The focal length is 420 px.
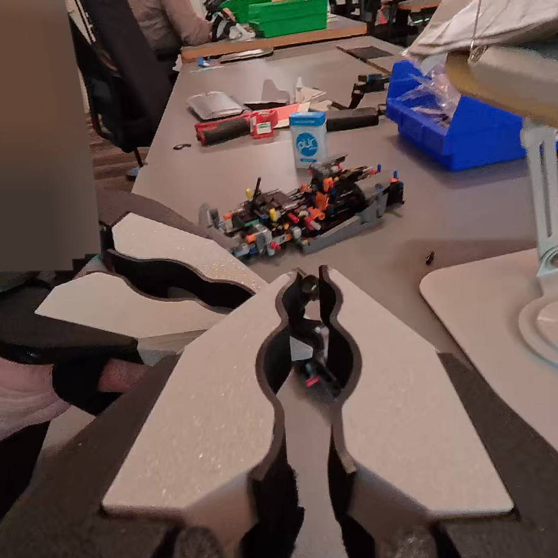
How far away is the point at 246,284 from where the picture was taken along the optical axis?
17.3 cm

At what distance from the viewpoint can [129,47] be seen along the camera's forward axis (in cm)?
110.4

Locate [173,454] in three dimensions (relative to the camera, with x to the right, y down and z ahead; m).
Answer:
(-0.018, 0.030, 0.071)

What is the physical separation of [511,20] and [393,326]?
0.746ft

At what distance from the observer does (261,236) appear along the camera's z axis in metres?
0.43

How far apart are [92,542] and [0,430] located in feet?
0.68

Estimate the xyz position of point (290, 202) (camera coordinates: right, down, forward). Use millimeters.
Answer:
(14, -79, 451)

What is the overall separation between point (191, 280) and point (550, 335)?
9.96 inches

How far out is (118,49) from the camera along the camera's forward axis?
0.99 meters

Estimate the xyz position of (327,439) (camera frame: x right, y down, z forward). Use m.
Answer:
(0.031, 0.102, 0.256)

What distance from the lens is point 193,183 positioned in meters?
0.65

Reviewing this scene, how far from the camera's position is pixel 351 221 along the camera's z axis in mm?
451

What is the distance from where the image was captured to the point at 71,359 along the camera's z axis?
15.4 cm

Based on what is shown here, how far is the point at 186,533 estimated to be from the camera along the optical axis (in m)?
0.06

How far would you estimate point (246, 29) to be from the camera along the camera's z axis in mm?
1890
